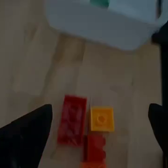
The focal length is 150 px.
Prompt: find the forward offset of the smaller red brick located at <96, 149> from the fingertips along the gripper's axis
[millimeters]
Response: Around 49 millimeters.

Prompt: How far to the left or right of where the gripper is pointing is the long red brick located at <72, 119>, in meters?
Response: Left: 0.031 meters.

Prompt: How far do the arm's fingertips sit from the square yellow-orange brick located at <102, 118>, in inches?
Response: Around 3.9 inches.

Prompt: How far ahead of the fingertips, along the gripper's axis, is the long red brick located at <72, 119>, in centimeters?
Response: Around 7.4 centimeters.

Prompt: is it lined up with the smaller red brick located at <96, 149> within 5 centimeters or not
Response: No.

